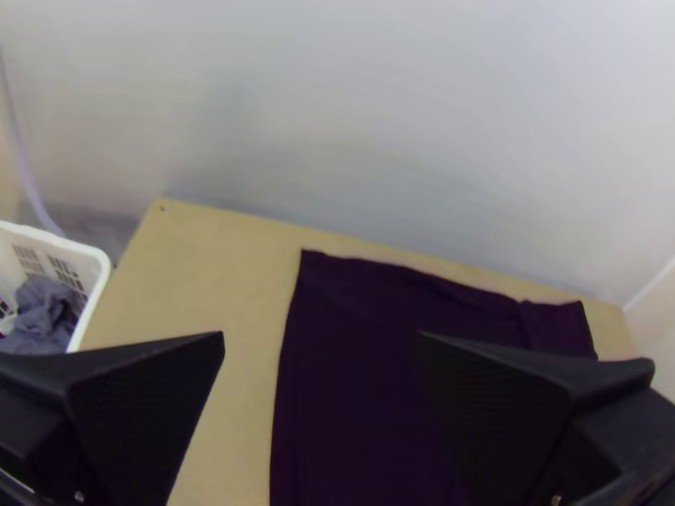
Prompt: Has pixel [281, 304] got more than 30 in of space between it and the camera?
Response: no

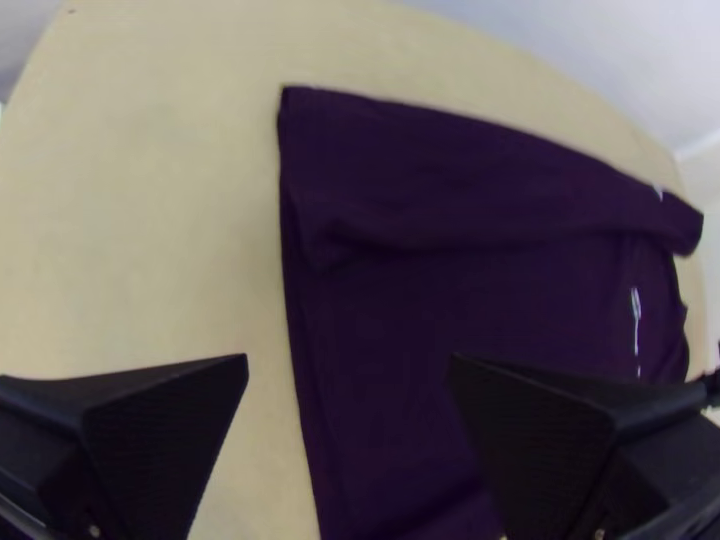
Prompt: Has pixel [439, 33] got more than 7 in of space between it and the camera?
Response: yes

